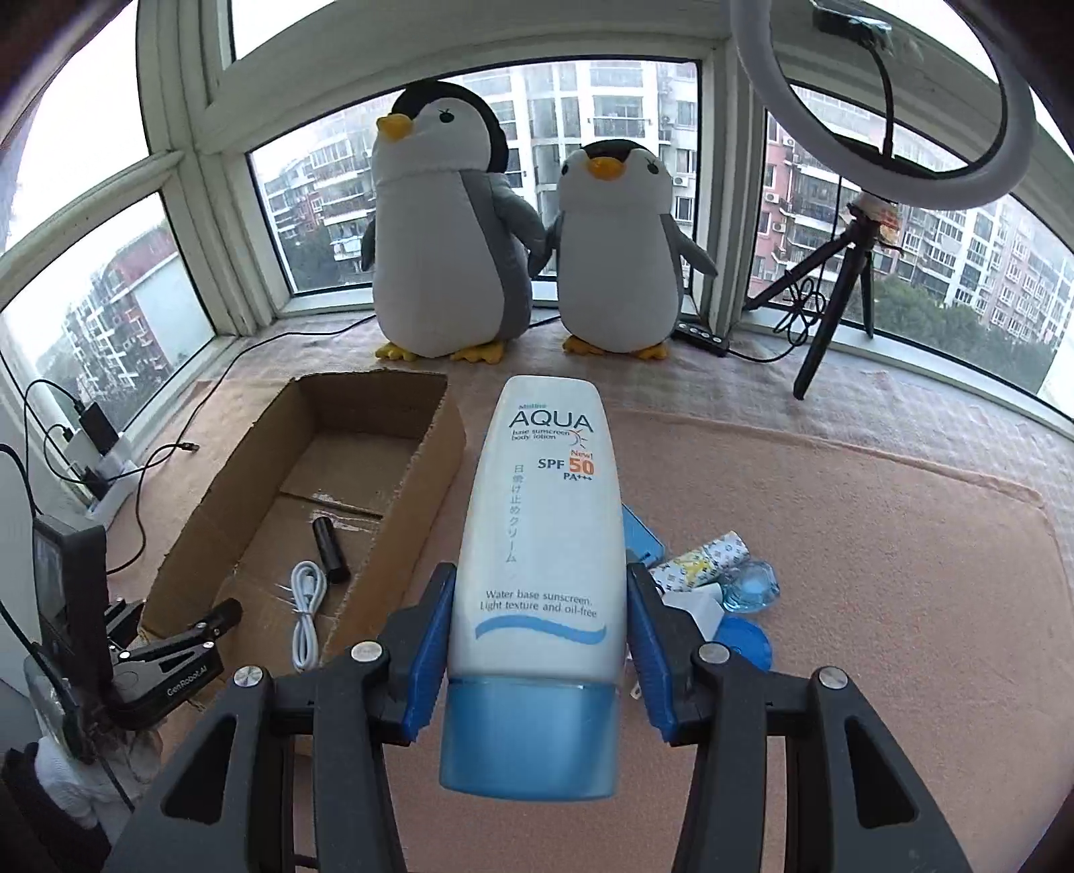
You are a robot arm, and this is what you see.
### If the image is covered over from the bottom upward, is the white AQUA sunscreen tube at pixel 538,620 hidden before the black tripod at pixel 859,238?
yes

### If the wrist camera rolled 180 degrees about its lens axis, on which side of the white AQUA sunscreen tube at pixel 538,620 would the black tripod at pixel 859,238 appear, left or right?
left

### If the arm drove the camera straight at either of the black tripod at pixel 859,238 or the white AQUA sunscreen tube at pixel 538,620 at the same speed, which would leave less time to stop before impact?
the white AQUA sunscreen tube

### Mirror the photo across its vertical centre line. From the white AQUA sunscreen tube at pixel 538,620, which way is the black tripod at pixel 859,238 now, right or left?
left

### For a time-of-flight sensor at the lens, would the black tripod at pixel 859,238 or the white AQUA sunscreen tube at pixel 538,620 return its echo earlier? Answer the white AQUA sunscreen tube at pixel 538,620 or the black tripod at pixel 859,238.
the white AQUA sunscreen tube

